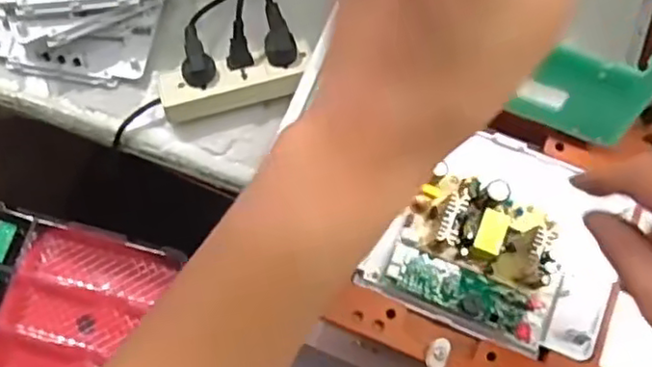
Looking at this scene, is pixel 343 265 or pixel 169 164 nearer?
pixel 343 265

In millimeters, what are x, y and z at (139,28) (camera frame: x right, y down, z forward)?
(-206, -171, 676)

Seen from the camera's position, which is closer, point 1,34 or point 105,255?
point 1,34

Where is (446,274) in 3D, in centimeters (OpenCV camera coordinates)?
(7.9, 6.1, 43.9)

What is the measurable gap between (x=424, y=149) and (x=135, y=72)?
523 mm

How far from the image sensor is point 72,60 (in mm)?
674

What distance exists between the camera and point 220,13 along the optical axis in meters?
0.724

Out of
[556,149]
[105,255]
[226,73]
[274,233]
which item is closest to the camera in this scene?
[274,233]

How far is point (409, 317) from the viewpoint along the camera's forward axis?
437 millimetres

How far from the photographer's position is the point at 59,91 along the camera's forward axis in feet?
2.235

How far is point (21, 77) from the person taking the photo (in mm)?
681

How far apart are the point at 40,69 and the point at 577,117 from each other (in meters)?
0.540

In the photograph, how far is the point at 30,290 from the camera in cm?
89.5

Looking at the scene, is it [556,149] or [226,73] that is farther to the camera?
[226,73]

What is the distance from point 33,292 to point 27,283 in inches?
0.62

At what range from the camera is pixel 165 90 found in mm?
654

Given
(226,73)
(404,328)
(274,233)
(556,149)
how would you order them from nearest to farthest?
(274,233) → (404,328) → (556,149) → (226,73)

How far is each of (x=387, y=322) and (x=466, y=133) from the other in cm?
22.7

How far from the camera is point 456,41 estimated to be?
0.212m

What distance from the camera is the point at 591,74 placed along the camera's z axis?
17.44 inches

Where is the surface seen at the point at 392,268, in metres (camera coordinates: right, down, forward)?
(0.043, 0.058, 0.436)

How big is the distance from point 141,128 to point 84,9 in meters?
0.136

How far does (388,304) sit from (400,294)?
0.035ft
